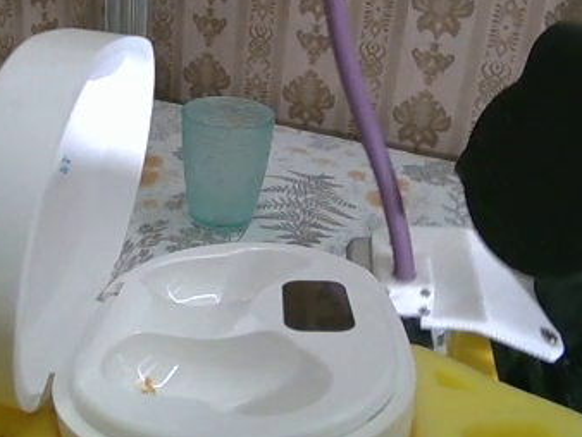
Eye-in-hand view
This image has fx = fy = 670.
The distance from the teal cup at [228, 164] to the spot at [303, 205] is 0.119 metres.
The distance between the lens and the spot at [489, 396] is 0.077 metres.
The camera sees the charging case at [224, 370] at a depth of 0.068 metres.
